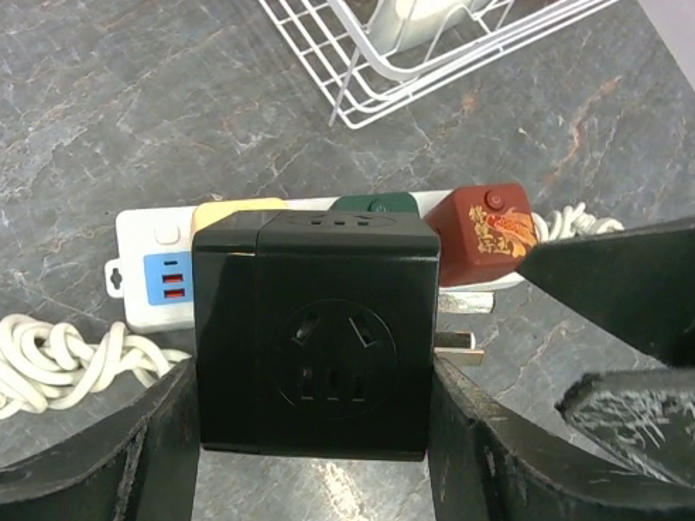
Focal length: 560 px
Question: If the camera image were flipped horizontally, on which side of the white power strip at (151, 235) would the black plug block at (314, 302) appear, left or right? Return JSON.
Answer: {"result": "left"}

Question: With two side-by-side cameras at this spot, which would have the bigger pixel offset between views: the black plug block at (314, 302) or the white power strip? Return JSON.
Answer: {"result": "the black plug block"}

Question: If this photo were converted to a disparity image with closer points shown lighter, which would be darker, the black plug block at (314, 302) or the white power strip? Return JSON.
Answer: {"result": "the white power strip"}

Question: With the photo rotated by one half turn, is the white power strip to the left or right of the black plug block at (314, 302)? Return JSON.
Answer: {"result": "right"}

